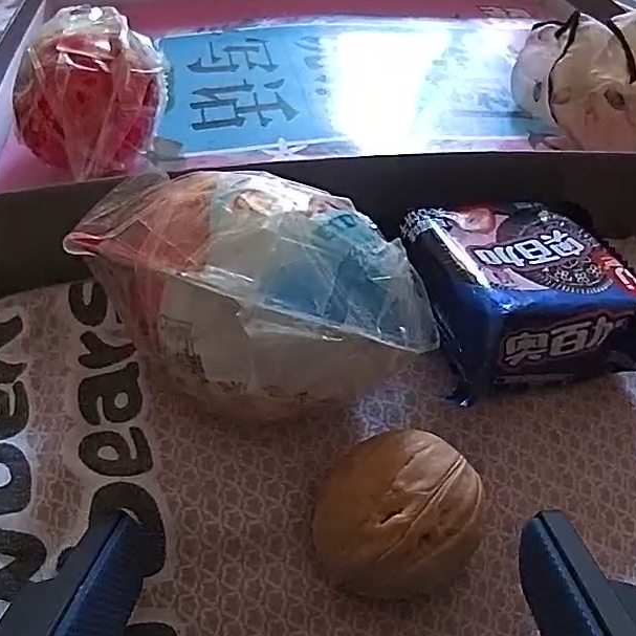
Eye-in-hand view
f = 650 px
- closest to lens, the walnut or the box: the walnut
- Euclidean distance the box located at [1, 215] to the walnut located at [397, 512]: 12.3 cm
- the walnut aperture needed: 3.3 cm
